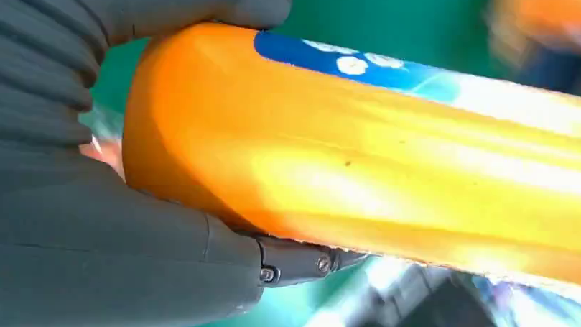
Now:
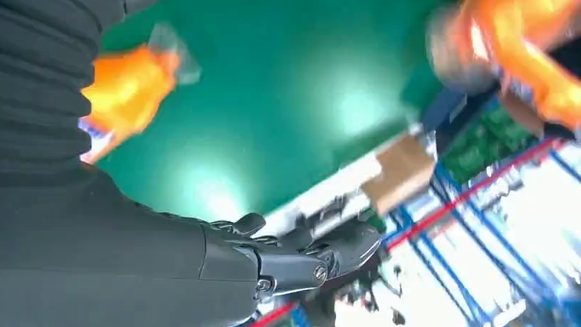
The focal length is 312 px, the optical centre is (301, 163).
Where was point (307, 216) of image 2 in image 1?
[383, 297]
